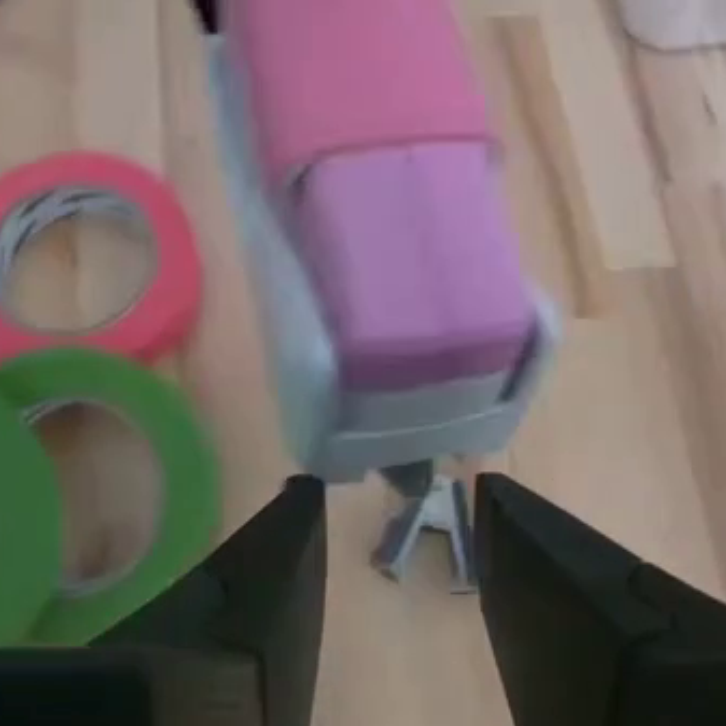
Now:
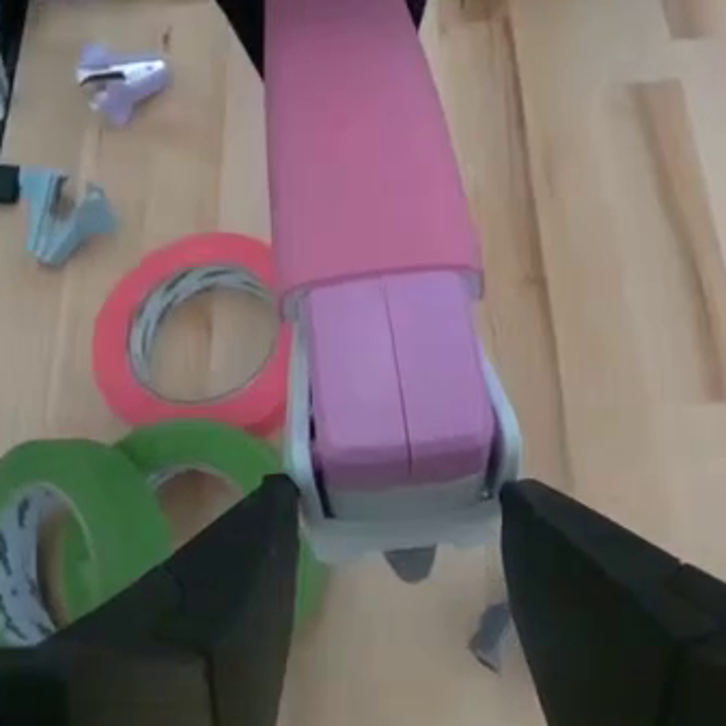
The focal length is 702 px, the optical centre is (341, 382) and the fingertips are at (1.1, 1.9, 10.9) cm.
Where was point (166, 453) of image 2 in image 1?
[43, 386]
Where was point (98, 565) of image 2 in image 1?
out of view
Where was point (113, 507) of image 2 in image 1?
out of view
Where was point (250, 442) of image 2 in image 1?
[140, 372]
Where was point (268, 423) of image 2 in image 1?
[153, 349]
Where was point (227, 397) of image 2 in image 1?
[104, 326]
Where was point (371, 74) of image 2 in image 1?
out of view
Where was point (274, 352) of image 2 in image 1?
[154, 278]
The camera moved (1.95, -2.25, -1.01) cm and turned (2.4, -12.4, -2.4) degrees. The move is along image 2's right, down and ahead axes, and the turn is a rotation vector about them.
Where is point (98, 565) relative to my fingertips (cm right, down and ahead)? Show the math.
Same point in image 1: out of view, so can't triangulate
Depth ≈ 27.7 cm
Right of the camera = (x − centre x) × depth ÷ focal length = (98 − 341) × 27.7 ÷ 702 = -9.6 cm
Down from the camera = (y − centre y) × depth ÷ focal length = (565 − 382) × 27.7 ÷ 702 = 7.2 cm
Offset = (right, down, depth) − fingertips = (-9.6, 7.2, 27.7) − (1.1, 1.9, 10.9) = (-10.7, 5.3, 16.8) cm
Would the fingertips close on that exact spot? no
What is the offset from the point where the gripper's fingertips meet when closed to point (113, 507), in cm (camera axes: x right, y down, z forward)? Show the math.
Same point in image 1: out of view, so can't triangulate
Depth ≈ 28.2 cm
Right of the camera = (x − centre x) × depth ÷ focal length = (113 − 341) × 28.2 ÷ 702 = -9.2 cm
Down from the camera = (y − centre y) × depth ÷ focal length = (507 − 382) × 28.2 ÷ 702 = 5.0 cm
Offset = (right, down, depth) − fingertips = (-9.2, 5.0, 28.2) − (1.1, 1.9, 10.9) = (-10.3, 3.1, 17.3) cm
Would the fingertips close on that exact spot? no
